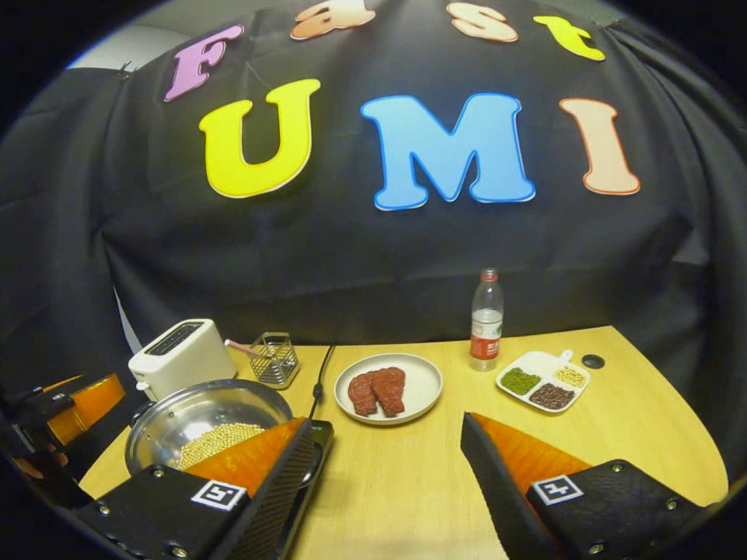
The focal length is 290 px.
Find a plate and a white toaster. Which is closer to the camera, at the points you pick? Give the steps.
Plate: pixel (421, 374), depth ≈ 56.2 cm
White toaster: pixel (184, 360), depth ≈ 43.6 cm
Compare the depths: 43.6 < 56.2
Closer: white toaster
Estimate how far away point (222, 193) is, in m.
0.570
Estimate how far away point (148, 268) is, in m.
0.653
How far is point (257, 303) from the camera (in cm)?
69.3
